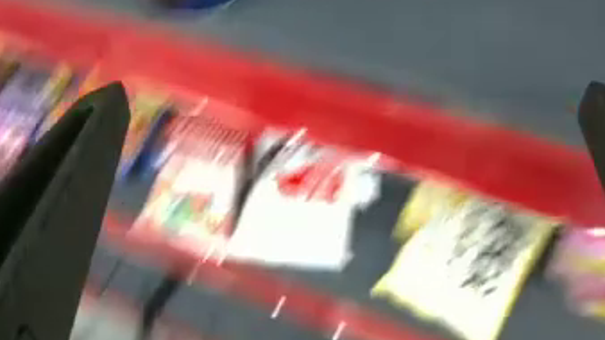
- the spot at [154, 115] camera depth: 0.79 m.
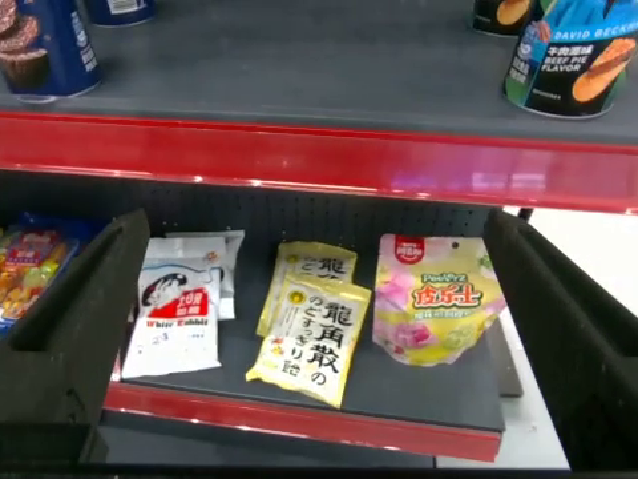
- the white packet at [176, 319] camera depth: 0.62 m.
